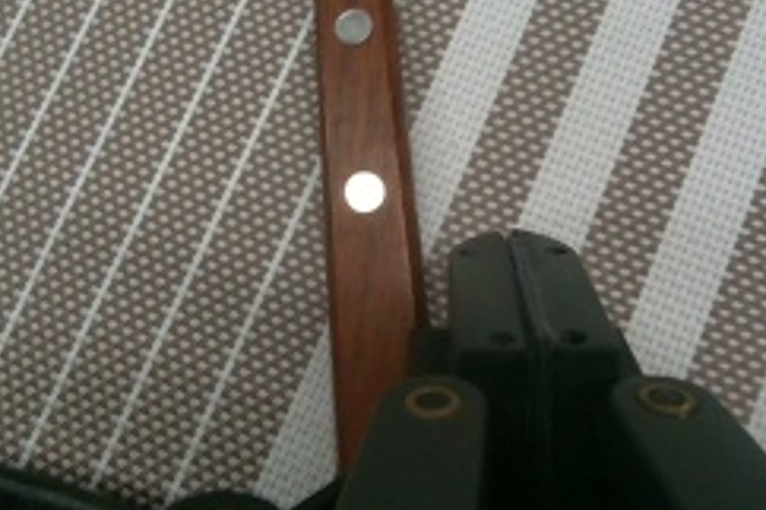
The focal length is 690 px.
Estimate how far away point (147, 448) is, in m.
0.111
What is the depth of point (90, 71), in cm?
12.2
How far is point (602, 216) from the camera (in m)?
0.113
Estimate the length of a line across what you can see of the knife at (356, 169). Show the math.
Real size ≈ 1.3 cm
Edge pixels: (324, 171), (409, 166)
Size in the image = √((409 − 324)² + (171 − 166)²) = 85 px
